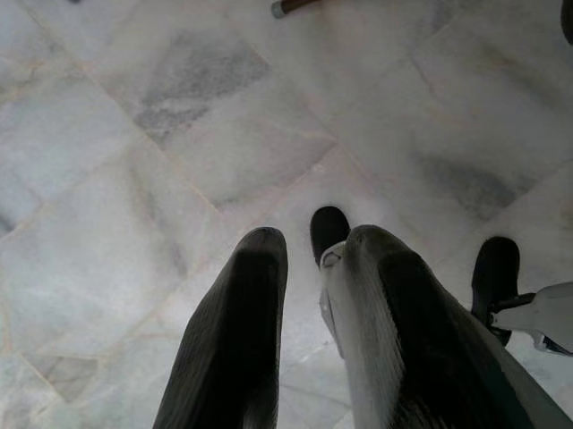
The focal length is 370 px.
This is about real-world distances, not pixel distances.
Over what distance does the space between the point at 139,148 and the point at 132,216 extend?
0.129 metres

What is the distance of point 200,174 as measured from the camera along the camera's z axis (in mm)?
672

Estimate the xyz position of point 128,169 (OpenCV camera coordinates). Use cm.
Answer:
(-30.4, -8.2, 67.8)

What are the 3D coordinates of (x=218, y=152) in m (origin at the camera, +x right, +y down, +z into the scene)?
(-0.133, -0.112, 0.669)

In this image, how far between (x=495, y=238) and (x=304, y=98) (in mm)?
429

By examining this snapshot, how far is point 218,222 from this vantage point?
67.1cm

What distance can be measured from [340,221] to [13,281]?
2.085 feet

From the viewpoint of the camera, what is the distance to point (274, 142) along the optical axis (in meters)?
0.664

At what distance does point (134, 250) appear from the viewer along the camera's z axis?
2.232 ft

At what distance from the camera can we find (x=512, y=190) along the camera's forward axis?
0.647m

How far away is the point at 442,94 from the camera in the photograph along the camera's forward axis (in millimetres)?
648

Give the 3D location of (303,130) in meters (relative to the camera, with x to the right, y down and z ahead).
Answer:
(0.025, -0.150, 0.660)

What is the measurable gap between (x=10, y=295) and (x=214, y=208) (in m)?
0.434

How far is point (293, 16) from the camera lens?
658 mm

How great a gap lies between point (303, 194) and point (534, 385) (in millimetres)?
602

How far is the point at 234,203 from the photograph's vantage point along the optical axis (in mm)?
669

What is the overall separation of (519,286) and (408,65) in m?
0.449

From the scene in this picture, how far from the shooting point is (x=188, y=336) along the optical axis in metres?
0.069
